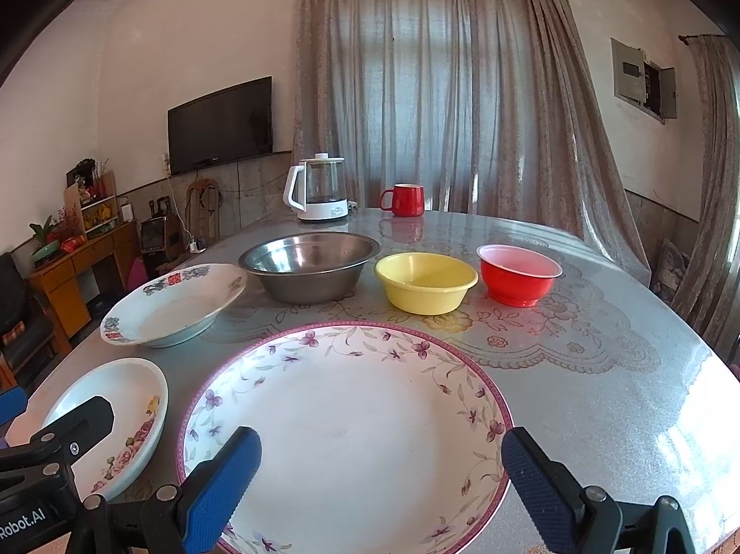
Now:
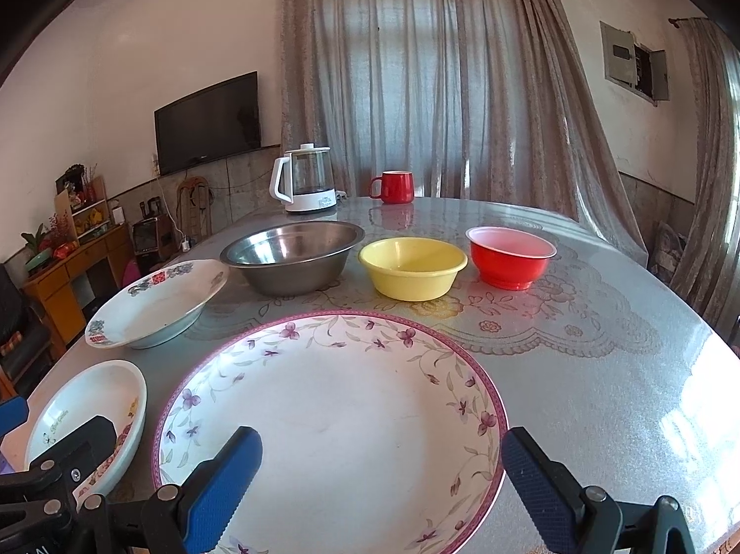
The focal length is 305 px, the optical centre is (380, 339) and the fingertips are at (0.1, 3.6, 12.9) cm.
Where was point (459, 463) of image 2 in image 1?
[468, 467]
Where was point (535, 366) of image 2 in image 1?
[539, 380]
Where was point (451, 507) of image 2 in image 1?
[462, 505]
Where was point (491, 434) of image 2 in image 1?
[499, 441]
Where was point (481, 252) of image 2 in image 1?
[490, 270]
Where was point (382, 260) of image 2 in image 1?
[396, 274]
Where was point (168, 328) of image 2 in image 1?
[187, 329]
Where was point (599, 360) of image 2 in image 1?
[599, 376]
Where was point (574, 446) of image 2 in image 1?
[573, 454]
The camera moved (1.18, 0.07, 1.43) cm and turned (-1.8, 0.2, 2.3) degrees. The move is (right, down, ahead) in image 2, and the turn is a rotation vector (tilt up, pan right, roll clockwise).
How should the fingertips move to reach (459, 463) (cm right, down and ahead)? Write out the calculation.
Same point in image 1: (468, 467)
Lens distortion: too large to triangulate
Depth ≈ 15.2 cm
Right of the camera ≈ 4.2 cm
Down from the camera ≈ 6.7 cm
From the fingertips = (right, down, depth) - fingertips = (4.2, 6.7, 15.2) - (0.1, 3.6, 12.9) = (4.1, 3.1, 2.3) cm
Between the fingers? no
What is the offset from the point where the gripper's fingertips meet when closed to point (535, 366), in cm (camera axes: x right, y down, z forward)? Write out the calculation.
Same point in image 1: (539, 380)
Lens distortion: too large to triangulate
Depth ≈ 22.7 cm
Right of the camera ≈ 12.7 cm
Down from the camera ≈ 2.2 cm
From the fingertips = (right, down, depth) - fingertips = (12.7, 2.2, 22.7) - (0.1, 3.6, 12.9) = (12.6, -1.4, 9.8) cm
Between the fingers? no
